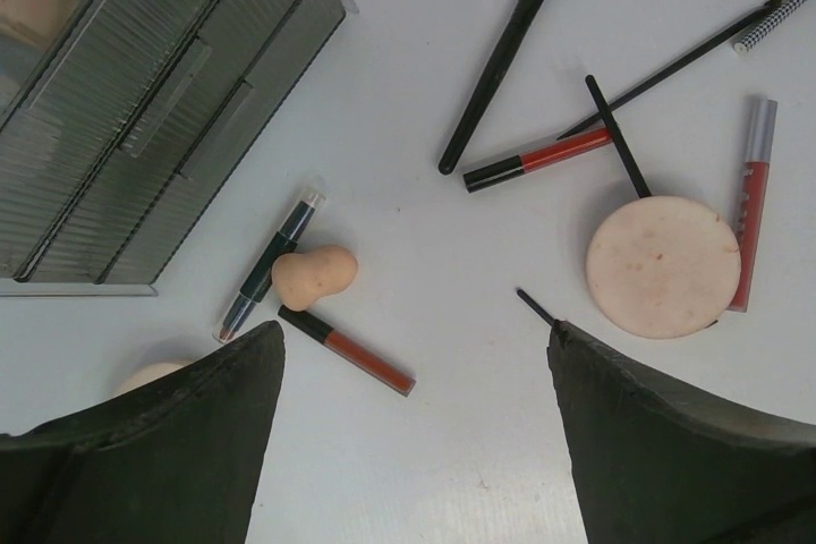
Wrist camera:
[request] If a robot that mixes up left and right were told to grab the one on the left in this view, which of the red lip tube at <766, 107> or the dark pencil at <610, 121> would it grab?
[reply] the red lip tube
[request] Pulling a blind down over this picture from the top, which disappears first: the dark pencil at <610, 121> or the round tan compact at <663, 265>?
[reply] the dark pencil
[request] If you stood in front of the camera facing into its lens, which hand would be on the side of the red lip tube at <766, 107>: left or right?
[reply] left
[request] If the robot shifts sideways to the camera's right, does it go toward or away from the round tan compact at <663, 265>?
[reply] toward
